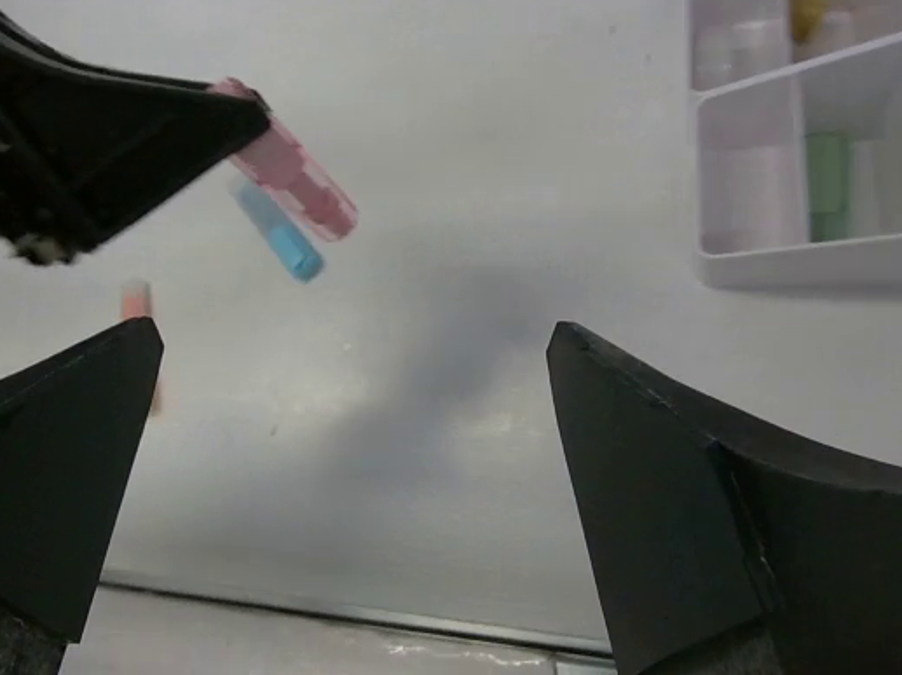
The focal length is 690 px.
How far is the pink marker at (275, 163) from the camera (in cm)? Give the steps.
Physical span ≈ 2.4 cm
Edge pixels: (255, 181), (298, 143)
Span in the image = √((298 − 255)² + (181 − 143)²) = 57 px
Distance = focal length × physical span / span in the image = 690 × 2.4 / 57 = 29.1 cm
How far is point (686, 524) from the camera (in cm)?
8.5
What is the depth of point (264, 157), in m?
0.285
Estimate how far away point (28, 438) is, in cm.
9.6
